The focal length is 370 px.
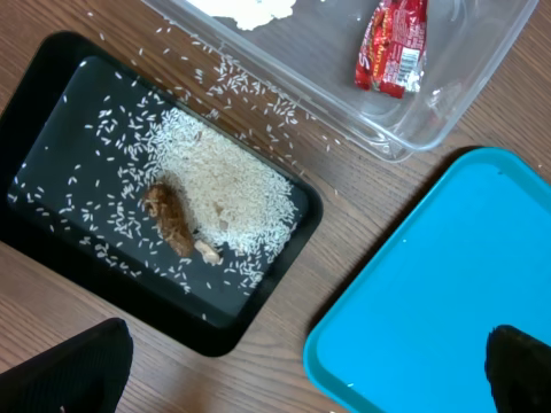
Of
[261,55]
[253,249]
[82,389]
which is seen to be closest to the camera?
[82,389]

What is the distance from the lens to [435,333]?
14.88 inches

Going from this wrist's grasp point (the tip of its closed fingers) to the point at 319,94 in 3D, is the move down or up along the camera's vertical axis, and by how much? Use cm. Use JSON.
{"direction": "up", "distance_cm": 13.8}

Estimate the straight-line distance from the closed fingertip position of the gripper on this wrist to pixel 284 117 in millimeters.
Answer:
285

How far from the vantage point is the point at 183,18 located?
0.341m

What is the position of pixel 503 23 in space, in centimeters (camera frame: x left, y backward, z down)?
(-21.3, -32.7, -17.2)

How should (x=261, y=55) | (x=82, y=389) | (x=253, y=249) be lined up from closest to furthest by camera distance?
(x=82, y=389) < (x=261, y=55) < (x=253, y=249)

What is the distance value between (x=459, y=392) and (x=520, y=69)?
344 millimetres

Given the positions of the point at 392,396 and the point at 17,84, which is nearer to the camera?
the point at 17,84

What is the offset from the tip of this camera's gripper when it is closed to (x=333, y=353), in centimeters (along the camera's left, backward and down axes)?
(-5.3, -29.1, 12.1)

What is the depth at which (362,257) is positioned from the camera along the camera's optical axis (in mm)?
371

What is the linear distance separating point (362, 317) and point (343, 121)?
20.0 cm

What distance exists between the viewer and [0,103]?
0.359 m

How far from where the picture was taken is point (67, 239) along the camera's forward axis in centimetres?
37.6

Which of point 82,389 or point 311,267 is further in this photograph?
point 311,267

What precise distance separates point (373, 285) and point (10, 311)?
1.182 ft

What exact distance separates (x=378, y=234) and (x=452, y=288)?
0.325ft

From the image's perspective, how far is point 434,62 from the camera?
0.337 metres

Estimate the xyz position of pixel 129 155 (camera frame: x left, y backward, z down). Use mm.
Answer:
(135, -361, -47)

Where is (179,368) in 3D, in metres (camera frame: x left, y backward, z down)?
(0.098, -0.394, 0.168)

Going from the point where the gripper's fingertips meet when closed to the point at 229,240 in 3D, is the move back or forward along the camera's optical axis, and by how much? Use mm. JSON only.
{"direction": "forward", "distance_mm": 275}

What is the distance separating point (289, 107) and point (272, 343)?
239mm

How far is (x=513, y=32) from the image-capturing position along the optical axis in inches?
12.86

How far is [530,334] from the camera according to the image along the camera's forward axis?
375 millimetres

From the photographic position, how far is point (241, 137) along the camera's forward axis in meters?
0.358

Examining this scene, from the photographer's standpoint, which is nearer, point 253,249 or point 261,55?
point 261,55
